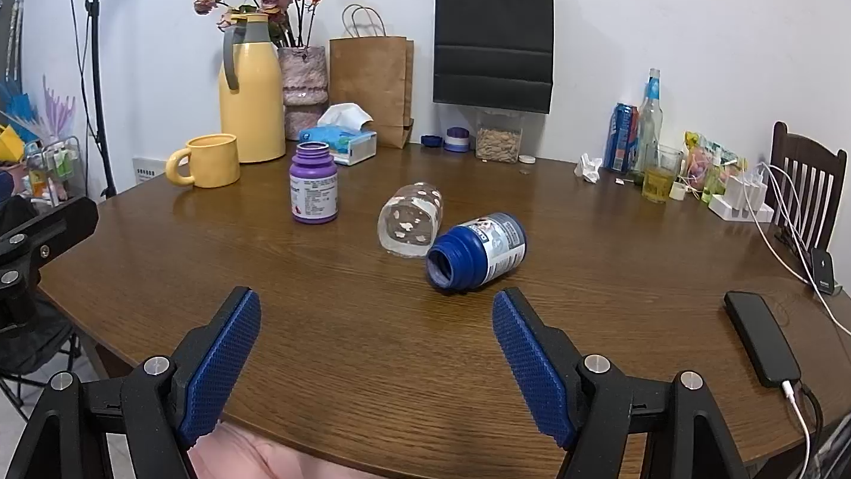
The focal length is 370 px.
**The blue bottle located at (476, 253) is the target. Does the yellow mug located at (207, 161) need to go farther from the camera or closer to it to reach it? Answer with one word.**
closer

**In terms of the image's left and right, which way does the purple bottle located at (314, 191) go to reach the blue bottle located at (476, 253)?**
right

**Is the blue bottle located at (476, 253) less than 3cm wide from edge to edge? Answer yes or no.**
no

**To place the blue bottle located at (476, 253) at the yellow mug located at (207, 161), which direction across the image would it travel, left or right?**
left

